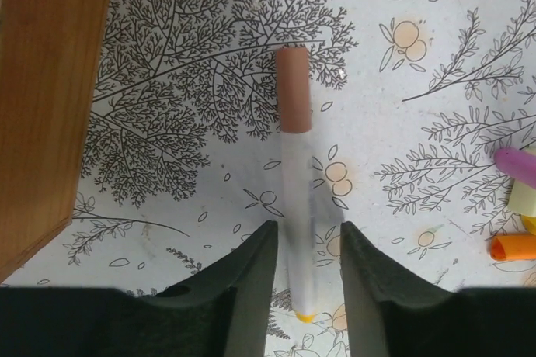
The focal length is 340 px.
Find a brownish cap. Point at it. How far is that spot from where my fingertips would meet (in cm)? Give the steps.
Where the fingertips would meet: at (307, 228), depth ≈ 14.9 cm
Brownish cap: at (292, 68), depth ≈ 12.2 cm
Forward = object depth - fingertip depth = 12.2 - 14.9 = -2.7 cm
Right of the fingertips ≈ -0.5 cm
Down from the fingertips ≈ -6.2 cm
Distance = √(forward² + right² + down²) = √((-2.7)² + (-0.5)² + (-6.2)²) = 6.8 cm
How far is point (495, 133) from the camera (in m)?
0.148
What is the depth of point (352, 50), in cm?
12.8
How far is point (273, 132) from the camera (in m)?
0.136
